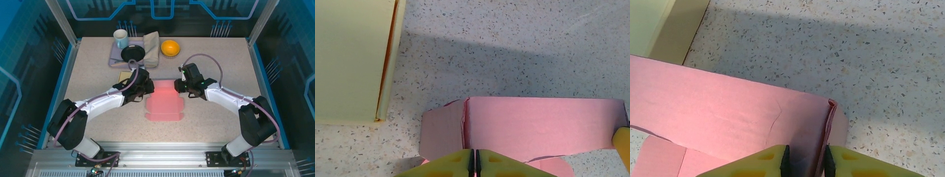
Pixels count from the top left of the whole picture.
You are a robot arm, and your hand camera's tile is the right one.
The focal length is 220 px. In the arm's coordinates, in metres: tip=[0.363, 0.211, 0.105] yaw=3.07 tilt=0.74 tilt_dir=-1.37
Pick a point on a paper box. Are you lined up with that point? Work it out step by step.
Paper box: at (719, 106)
Going straight down, the gripper lands at: (807, 157)
Gap right in the image ≈ -0.044 m
Gap up in the image ≈ 0.022 m
Image right, in the arm's axes = (cos(yaw), sin(yaw)) = (cos(3.07), sin(3.07)) = (-0.997, 0.072)
Image up, in the arm's axes = (-sin(yaw), cos(yaw)) = (-0.072, -0.997)
Move = gap right × image right + gap up × image up = -0.044 × (-0.997, 0.072) + 0.022 × (-0.072, -0.997) = (0.042, -0.025) m
Target = tip + move = (0.363, 0.211) + (0.042, -0.025) = (0.405, 0.186) m
Length of the move = √(0.042² + (-0.025)²) = 0.049 m
Lined up (within 0.02 m)? 0.049 ≥ 0.02, so no
